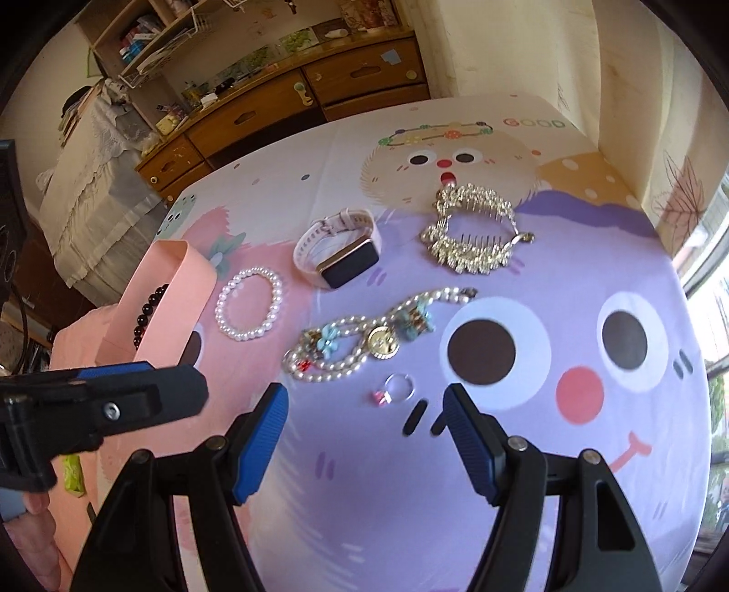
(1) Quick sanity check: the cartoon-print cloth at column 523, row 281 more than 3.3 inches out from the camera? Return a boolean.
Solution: true
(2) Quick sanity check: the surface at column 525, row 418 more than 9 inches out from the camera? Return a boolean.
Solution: false
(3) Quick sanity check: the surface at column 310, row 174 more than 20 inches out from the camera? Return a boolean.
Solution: false
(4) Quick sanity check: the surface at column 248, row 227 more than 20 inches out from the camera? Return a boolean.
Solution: false
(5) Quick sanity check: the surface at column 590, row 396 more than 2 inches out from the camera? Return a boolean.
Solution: true
